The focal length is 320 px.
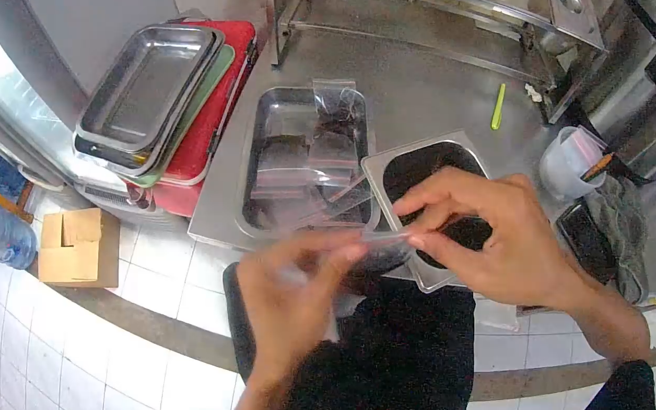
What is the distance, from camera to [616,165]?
0.49m

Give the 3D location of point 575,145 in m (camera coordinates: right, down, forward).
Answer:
(0.439, -0.097, 0.437)

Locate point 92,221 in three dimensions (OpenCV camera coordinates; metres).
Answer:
(-1.027, 0.094, 1.122)

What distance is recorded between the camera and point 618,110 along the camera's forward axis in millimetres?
442

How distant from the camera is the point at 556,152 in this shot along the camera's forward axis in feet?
1.49

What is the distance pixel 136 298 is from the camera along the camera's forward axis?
3.979ft

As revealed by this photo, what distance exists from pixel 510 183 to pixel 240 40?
56.6cm

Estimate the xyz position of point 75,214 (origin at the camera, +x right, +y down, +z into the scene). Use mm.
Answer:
(-1129, 70, 1106)

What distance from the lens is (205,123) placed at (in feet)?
1.65

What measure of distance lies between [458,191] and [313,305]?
0.407 ft

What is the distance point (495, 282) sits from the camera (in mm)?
181

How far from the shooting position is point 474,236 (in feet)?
0.65

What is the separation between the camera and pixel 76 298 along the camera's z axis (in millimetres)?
1252

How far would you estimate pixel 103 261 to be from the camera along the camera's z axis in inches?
48.68

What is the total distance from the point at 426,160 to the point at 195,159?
370 mm

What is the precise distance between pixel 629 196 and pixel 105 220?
6.048ft

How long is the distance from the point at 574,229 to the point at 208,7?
0.97 m
